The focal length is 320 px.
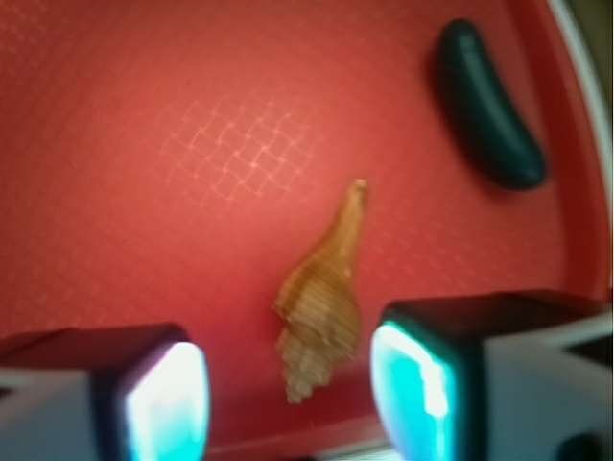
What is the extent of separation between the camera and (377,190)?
133 mm

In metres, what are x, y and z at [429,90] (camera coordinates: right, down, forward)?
(0.059, -0.062, 0.133)

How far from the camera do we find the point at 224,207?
0.130 m

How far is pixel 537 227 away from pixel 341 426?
0.402ft

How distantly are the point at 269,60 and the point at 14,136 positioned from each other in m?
0.112

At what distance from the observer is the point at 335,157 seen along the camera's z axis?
132mm

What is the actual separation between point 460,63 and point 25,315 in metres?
0.203

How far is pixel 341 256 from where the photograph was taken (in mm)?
128

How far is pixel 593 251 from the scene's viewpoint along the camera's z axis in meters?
0.128

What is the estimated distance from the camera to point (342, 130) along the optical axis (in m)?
0.132

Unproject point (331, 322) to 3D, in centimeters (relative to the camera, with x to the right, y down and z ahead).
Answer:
(1.4, 3.2, 11.5)

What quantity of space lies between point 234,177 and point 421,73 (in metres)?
0.092

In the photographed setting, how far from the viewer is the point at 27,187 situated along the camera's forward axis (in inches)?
4.85

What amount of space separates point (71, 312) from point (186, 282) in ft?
0.163

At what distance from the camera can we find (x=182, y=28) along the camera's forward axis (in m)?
0.127

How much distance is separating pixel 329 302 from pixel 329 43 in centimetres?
10.6

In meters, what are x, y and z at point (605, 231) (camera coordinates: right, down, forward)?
(0.139, -0.001, 0.125)

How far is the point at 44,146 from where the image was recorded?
0.406 feet
